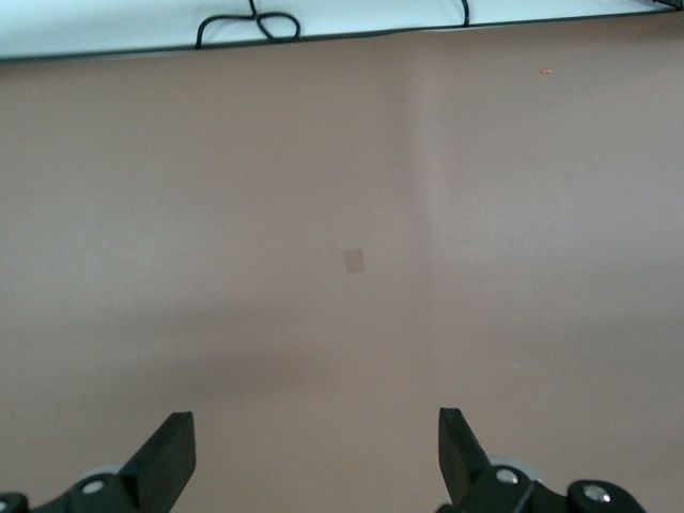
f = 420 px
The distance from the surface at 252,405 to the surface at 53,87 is 48 cm.
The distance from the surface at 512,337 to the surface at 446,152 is 25 cm.
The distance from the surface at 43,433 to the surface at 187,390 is 20 cm.
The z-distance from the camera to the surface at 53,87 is 53 cm.
